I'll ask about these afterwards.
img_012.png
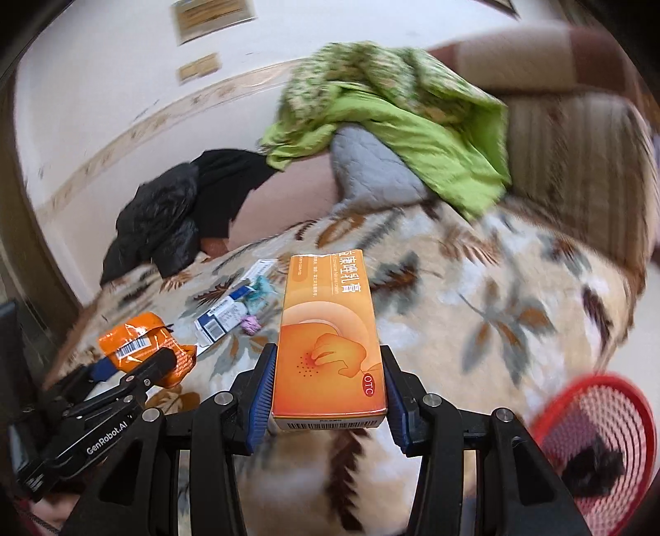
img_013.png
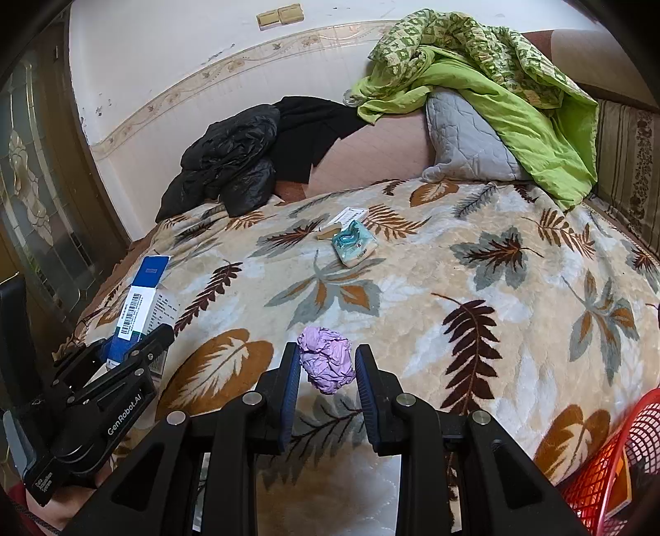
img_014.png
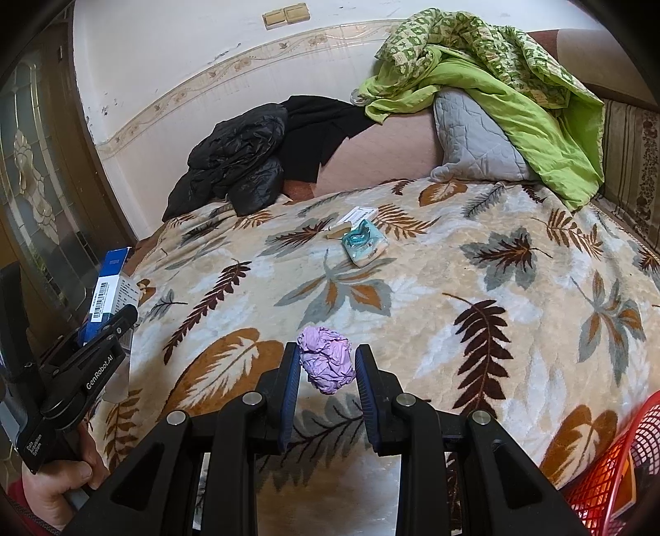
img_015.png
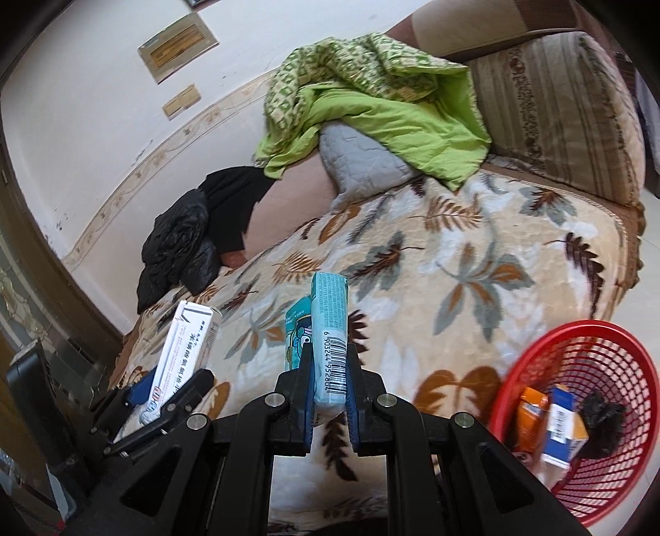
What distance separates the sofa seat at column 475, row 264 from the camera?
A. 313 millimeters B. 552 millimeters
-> A. 313 millimeters
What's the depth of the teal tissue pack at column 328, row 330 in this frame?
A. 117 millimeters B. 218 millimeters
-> A. 117 millimeters
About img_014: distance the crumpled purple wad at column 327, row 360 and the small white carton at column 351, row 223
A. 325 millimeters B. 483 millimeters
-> A. 325 millimeters
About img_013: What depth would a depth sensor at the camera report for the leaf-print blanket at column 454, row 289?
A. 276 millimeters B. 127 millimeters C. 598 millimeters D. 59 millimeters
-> A. 276 millimeters
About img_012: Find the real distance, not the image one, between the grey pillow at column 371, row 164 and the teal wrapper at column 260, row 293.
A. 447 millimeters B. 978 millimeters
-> A. 447 millimeters
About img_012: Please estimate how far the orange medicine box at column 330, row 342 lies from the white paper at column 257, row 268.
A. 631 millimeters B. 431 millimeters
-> B. 431 millimeters
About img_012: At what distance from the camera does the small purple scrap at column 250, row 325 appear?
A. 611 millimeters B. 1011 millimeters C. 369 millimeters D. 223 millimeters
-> C. 369 millimeters
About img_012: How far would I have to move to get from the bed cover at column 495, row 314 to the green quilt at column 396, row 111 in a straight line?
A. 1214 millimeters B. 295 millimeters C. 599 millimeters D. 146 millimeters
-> C. 599 millimeters
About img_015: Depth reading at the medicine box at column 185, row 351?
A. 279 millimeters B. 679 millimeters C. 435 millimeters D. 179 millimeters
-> D. 179 millimeters
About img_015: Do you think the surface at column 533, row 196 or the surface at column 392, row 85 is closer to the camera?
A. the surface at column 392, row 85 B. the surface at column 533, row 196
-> B. the surface at column 533, row 196
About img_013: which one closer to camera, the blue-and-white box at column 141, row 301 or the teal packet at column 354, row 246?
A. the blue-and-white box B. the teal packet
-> A. the blue-and-white box
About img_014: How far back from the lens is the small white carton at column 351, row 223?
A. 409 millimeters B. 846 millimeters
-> A. 409 millimeters
